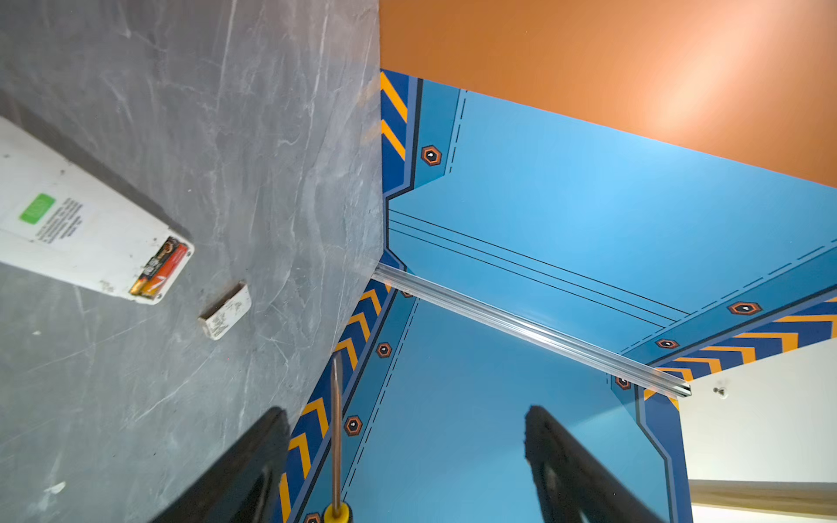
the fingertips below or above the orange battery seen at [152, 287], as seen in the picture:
below
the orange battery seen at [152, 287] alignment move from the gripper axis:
19.2 centimeters left, 3.2 centimeters down
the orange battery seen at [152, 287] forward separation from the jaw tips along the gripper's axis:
13.1 centimeters
